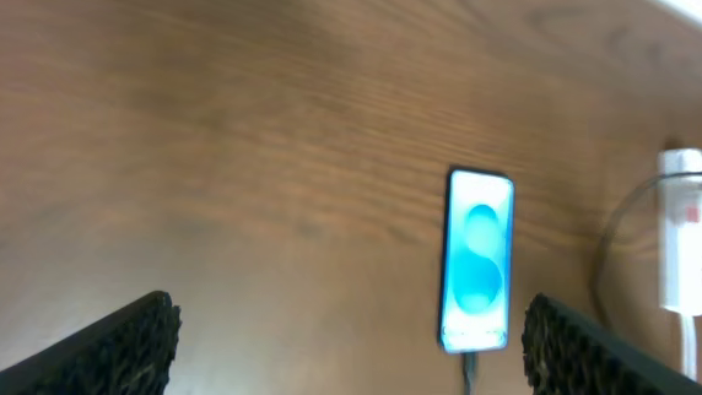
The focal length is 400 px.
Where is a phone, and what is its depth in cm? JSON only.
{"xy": [480, 190], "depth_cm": 36.4}
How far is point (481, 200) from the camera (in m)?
0.364
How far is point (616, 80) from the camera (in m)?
0.487
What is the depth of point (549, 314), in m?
0.085
